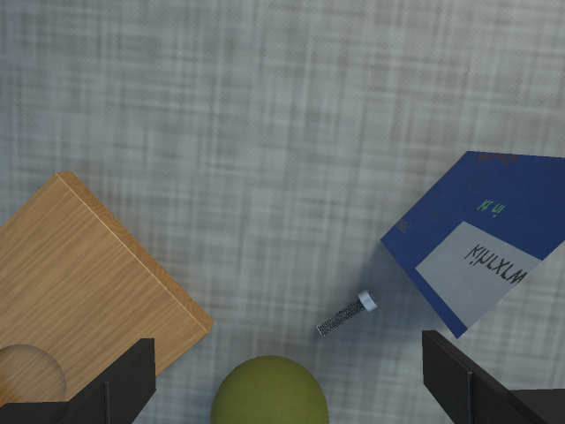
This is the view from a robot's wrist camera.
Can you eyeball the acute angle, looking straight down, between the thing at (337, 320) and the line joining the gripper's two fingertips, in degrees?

34

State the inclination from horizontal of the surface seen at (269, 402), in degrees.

50

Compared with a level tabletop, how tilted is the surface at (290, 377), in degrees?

77

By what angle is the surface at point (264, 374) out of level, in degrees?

76

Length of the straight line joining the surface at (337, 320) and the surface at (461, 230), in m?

0.103

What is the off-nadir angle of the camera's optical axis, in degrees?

10

